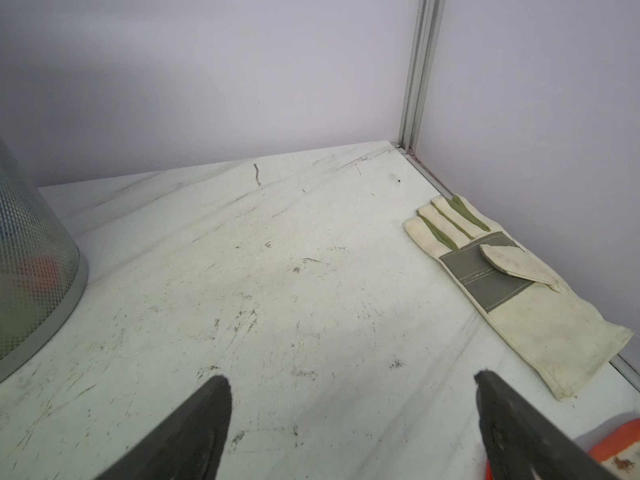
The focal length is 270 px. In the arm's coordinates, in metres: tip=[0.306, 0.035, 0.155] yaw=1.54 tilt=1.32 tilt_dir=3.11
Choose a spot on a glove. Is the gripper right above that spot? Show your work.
Glove: pixel (553, 327)
Spot straight below the gripper: (347, 474)
Error right in the image ~ 0.211 m
Error up in the image ~ 0.107 m
Image right, in the arm's axes = (cos(yaw), sin(yaw)) = (cos(1.54), sin(1.54)) = (0.031, 1.000)
Image up, in the arm's axes = (-sin(yaw), cos(yaw)) = (-1.000, 0.031)
Move = error right * image right + error up * image up = 0.211 * (0.031, 1.000) + 0.107 * (-1.000, 0.031) = (-0.100, 0.214) m
New position = tip + move = (0.306, 0.035) + (-0.100, 0.214) = (0.206, 0.249) m
Distance to move = sqrt((-0.100)**2 + 0.214**2) = 0.236 m
Lined up (within 0.02 m)? 0.236 >= 0.02, so no
